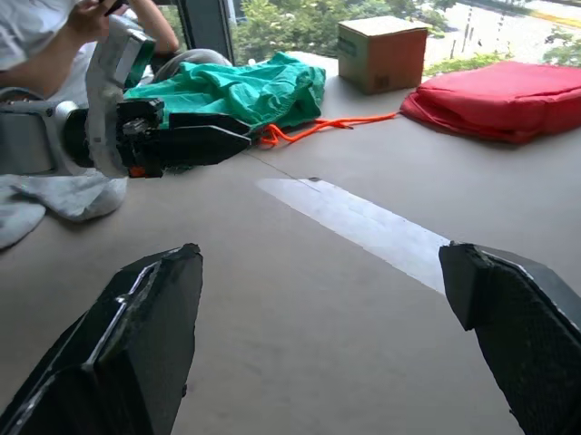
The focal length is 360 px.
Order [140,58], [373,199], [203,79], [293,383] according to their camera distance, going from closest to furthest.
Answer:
[293,383] → [140,58] → [373,199] → [203,79]

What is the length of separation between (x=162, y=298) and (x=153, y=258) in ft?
0.048

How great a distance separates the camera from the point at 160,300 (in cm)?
7.3

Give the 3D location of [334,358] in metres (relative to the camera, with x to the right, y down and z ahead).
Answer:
(0.028, 0.086, 0.218)

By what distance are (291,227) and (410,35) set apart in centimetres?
40.5

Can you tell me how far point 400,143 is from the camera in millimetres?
438

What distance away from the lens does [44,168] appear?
0.963 ft

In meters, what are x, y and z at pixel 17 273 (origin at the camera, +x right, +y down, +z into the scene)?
(-0.240, 0.050, 0.316)

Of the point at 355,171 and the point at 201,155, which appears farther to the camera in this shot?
the point at 355,171

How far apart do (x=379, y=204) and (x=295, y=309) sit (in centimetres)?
14.6

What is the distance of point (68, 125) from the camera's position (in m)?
0.286

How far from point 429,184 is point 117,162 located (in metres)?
0.291

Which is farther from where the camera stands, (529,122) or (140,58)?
(529,122)

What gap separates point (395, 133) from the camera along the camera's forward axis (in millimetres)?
460

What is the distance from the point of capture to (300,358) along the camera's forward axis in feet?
0.724

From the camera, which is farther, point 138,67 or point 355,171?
point 355,171

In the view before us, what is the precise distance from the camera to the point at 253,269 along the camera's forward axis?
0.927 feet

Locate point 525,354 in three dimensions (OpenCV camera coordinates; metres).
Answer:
(0.047, 0.027, 0.070)

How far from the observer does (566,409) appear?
0.199 ft

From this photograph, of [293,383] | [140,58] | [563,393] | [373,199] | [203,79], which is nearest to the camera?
[563,393]

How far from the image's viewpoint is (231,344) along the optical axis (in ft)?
0.769

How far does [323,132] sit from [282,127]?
5.8 cm

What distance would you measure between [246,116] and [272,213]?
20.4 centimetres
